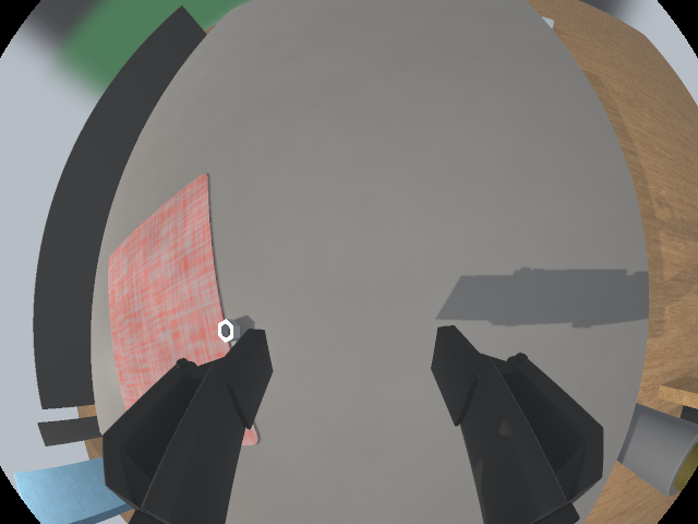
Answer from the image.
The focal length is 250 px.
the nut depth estimate (metres) = 0.18
side shift to align with the nut (metres) = 0.10 left
horizontal and vertical TCP correction for the spot at pixel (x=194, y=242) (metres) = 0.15 left, 0.03 up
